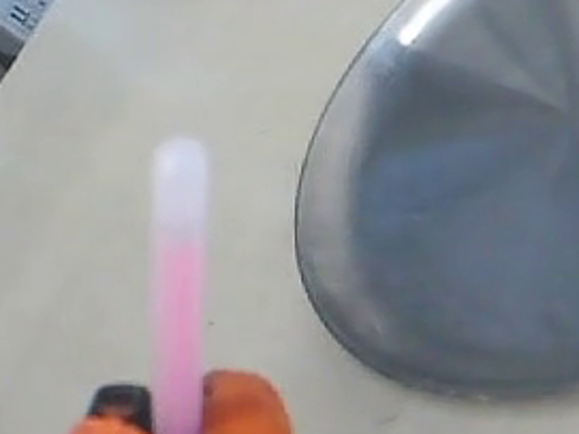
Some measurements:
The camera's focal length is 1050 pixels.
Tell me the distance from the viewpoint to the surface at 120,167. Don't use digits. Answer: Seventy-three centimetres
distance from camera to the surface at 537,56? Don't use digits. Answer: Forty-eight centimetres
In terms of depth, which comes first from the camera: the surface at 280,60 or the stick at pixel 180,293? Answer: The stick at pixel 180,293
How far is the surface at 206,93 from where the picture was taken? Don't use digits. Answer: Seventy centimetres
